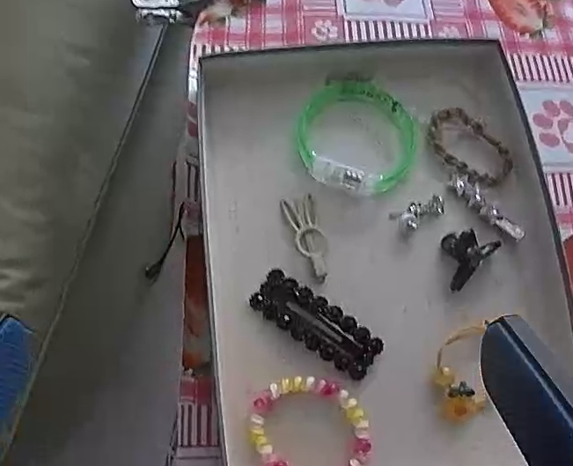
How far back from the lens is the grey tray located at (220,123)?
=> 0.345 m
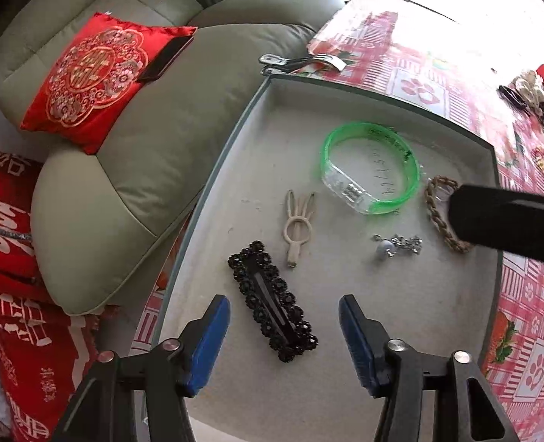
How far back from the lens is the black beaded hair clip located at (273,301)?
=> 0.138 m
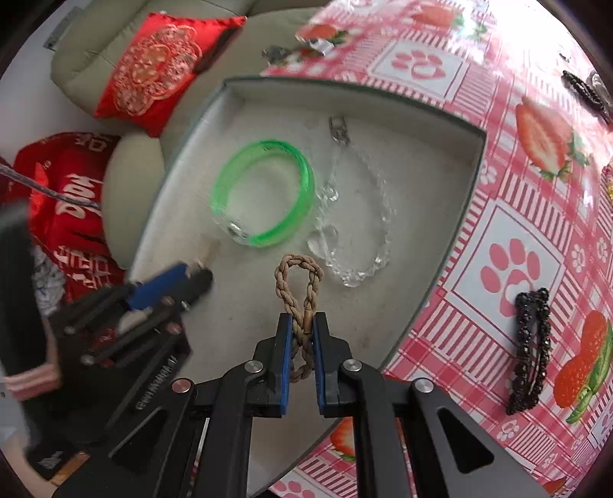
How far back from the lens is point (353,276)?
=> 0.129 m
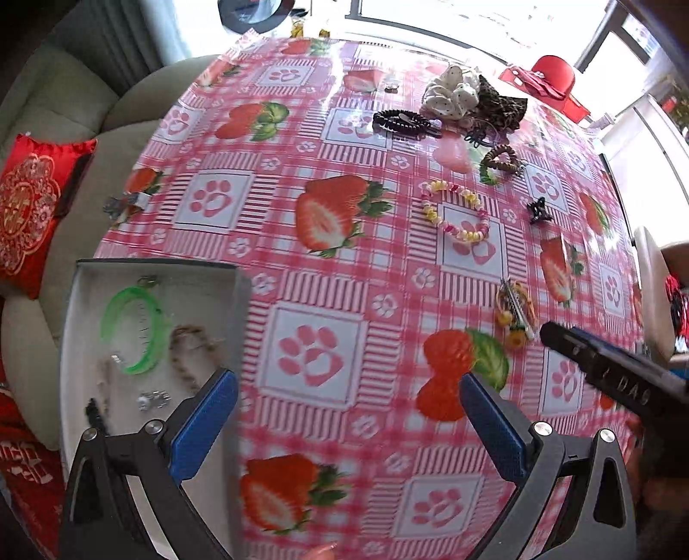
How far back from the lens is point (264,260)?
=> 0.208 m
